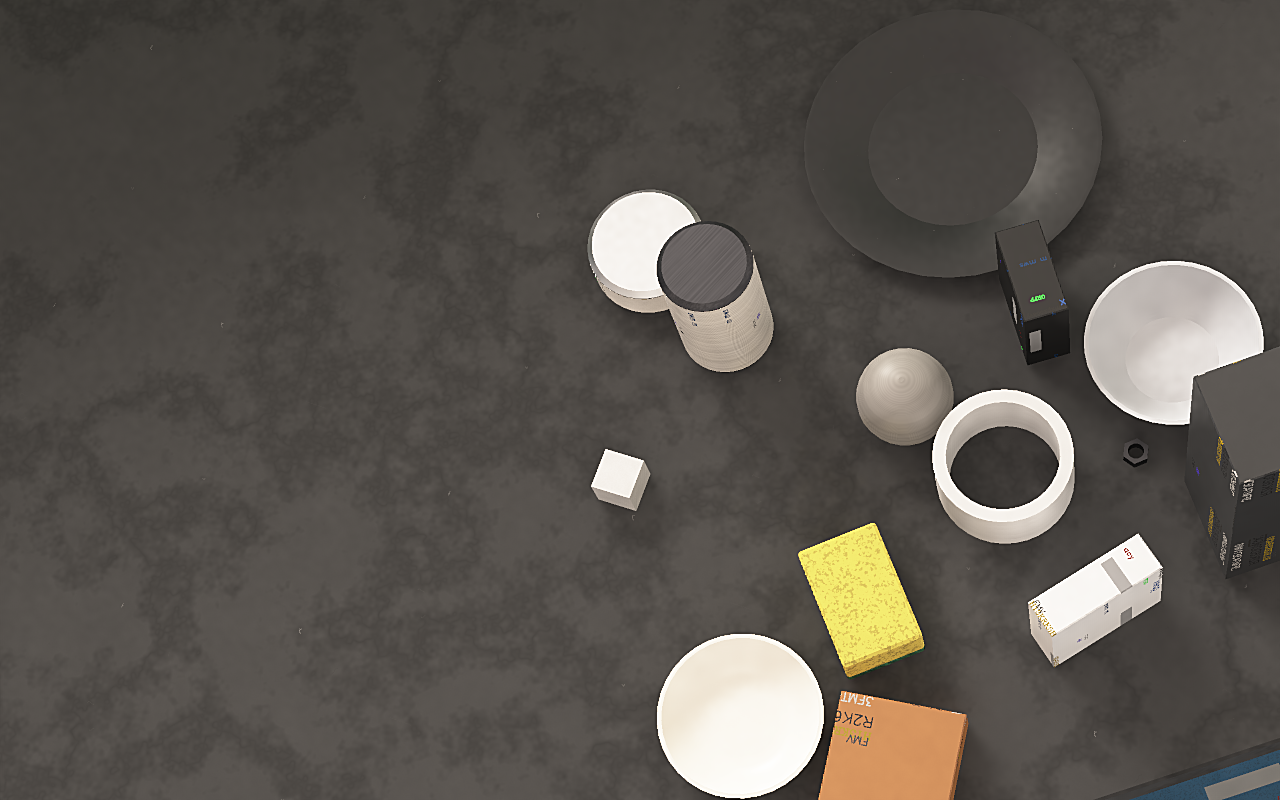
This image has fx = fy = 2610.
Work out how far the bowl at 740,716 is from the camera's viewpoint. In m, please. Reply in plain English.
The bowl at 740,716 appears at a camera distance of 1.76 metres.
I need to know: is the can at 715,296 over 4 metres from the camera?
no
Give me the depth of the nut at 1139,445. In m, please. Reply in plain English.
The depth of the nut at 1139,445 is 1.77 metres.
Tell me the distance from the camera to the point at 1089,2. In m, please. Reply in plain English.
Along the camera's viewing axis, the point at 1089,2 is 1.90 metres out.
